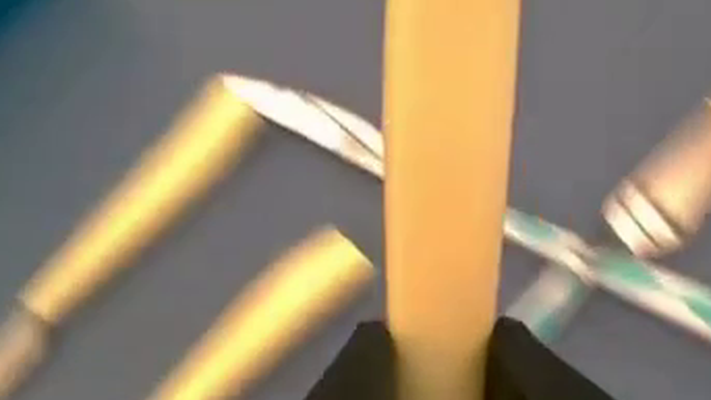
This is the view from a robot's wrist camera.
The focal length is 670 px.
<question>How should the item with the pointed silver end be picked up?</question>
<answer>Grip it by the green and white patterned part and keep clear of the pointed end.</answer>
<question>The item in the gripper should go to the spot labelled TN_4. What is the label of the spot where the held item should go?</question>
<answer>TN_4</answer>
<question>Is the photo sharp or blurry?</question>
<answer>Blurry</answer>
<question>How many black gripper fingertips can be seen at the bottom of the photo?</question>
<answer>Two</answer>
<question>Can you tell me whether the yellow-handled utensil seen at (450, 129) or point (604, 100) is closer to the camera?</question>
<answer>The nearer one is the yellow-handled utensil seen at (450, 129).</answer>
